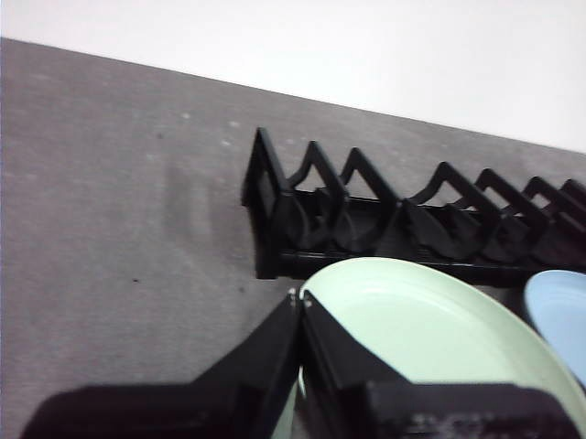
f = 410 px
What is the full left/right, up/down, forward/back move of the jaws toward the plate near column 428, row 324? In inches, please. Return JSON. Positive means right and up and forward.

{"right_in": 3.9, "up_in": -4.7, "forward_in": 6.3}

